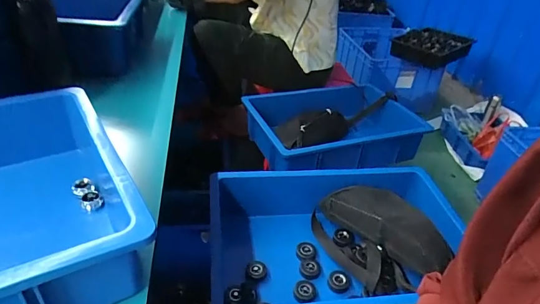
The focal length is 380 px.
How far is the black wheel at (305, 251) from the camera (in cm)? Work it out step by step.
Edge pixels: (296, 251), (316, 251)
True size ≈ 3.9 cm
Apparent size = 316 - 296 = 20 px
Distance from the camera = focal length * true size / apparent size = 380 * 3.9 / 20 = 74.1 cm
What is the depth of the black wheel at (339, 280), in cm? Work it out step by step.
Edge pixels: (339, 270), (339, 293)
True size ≈ 4.1 cm
Apparent size = 293 - 270 = 23 px
Distance from the camera = focal length * true size / apparent size = 380 * 4.1 / 23 = 67.7 cm
